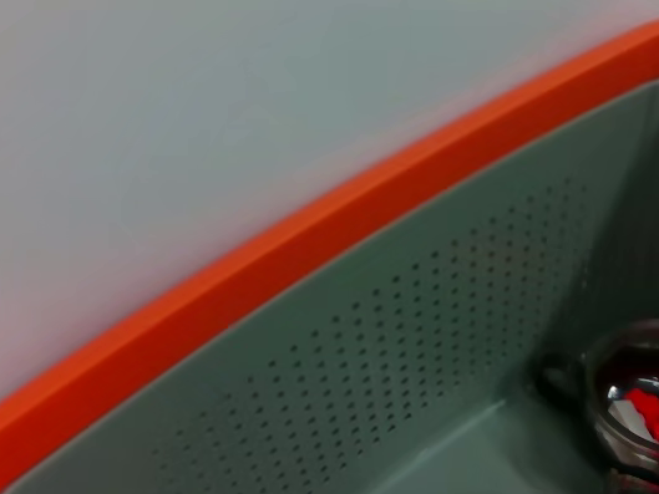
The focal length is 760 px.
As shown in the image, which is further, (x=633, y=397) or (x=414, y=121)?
(x=633, y=397)

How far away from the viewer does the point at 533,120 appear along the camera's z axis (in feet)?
0.963

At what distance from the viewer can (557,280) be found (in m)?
0.378

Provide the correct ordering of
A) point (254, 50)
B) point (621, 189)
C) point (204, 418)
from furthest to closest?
point (621, 189) > point (204, 418) > point (254, 50)

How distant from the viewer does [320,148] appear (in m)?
0.257

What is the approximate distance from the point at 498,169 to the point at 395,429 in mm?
141

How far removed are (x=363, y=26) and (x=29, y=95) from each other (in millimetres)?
104

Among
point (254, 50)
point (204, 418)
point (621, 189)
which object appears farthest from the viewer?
point (621, 189)

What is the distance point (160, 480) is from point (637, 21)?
0.852ft

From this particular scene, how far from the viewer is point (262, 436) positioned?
0.298 meters

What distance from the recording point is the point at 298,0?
222 mm

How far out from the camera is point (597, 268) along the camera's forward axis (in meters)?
0.387

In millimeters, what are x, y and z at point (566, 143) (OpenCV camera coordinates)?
(96, -42, 314)

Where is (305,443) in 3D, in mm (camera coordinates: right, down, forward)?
(-10, 83, 323)

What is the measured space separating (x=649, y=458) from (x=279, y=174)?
215 millimetres

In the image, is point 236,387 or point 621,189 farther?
point 621,189

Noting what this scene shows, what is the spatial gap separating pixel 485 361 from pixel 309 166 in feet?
0.567

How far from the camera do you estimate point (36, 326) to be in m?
0.233

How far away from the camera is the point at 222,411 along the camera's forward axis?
0.896ft

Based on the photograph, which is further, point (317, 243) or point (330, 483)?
point (330, 483)

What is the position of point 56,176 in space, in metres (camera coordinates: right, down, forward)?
(-0.076, -0.020, 0.210)

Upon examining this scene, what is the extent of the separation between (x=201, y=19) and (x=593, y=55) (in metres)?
0.164

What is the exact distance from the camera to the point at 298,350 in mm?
283
